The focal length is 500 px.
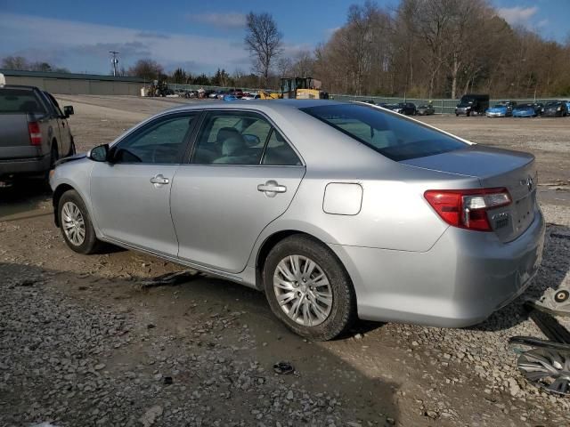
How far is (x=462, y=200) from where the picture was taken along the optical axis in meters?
2.71

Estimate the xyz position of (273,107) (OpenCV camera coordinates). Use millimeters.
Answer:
(-83, -789, 3695)

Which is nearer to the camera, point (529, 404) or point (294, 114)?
point (529, 404)

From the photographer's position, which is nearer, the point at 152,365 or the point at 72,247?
the point at 152,365

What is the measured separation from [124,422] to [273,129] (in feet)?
6.85

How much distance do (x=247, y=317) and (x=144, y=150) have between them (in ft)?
5.89

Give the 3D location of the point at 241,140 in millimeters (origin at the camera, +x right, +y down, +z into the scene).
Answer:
(-330, -555, 3811)

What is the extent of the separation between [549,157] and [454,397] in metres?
13.2

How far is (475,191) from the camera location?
274cm

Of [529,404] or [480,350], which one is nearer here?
[529,404]

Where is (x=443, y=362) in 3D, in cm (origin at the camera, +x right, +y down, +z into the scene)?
(101, 95, 318)

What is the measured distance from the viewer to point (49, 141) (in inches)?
311

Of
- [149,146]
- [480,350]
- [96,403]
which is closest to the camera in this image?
[96,403]

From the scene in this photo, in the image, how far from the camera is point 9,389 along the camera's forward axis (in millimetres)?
2842

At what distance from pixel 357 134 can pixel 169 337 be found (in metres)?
1.91

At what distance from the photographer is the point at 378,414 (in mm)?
2672

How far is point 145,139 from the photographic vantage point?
4.53 metres

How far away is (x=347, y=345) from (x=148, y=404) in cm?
135

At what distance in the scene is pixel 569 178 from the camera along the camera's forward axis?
1022cm

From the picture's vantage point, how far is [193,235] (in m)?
3.89

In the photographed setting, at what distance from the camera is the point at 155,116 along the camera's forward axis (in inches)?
173

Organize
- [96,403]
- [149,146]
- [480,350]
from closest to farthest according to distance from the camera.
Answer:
1. [96,403]
2. [480,350]
3. [149,146]

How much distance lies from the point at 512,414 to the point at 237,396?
149 centimetres
